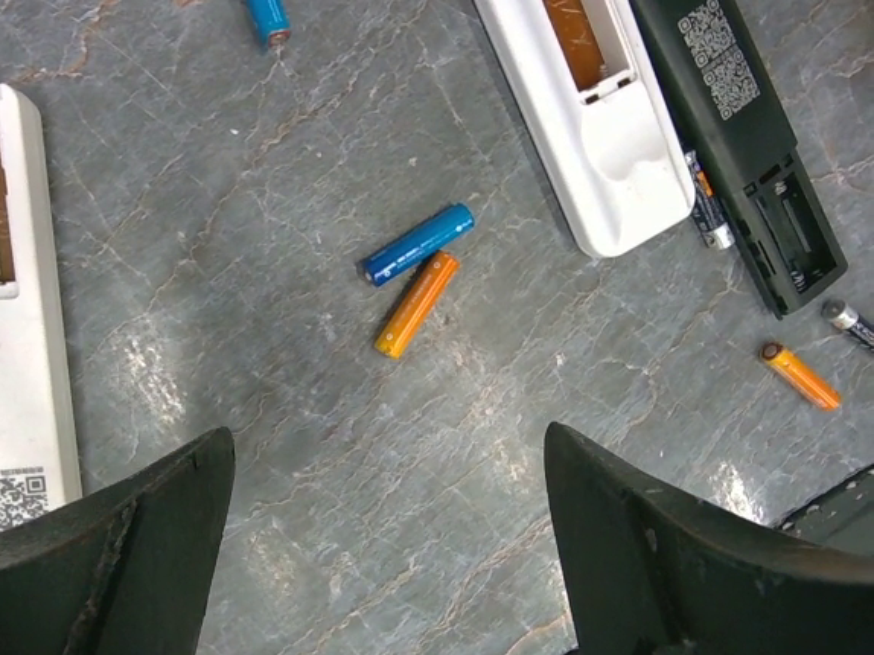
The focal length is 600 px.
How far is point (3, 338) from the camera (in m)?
0.177
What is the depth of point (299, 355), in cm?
21.8
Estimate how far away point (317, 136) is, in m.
0.207
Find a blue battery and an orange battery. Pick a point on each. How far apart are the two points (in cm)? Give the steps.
Blue battery: pixel (456, 220), depth ≈ 21.3 cm
Orange battery: pixel (411, 313), depth ≈ 21.5 cm
Gap across the image ≈ 3.6 cm
Depth gap = 21.5 - 21.3 = 0.2 cm
Total distance = √(gap across the image² + depth gap²) = √(3.6² + 0.2²) = 3.6 cm
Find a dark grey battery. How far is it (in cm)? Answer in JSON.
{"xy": [845, 319], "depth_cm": 25.7}
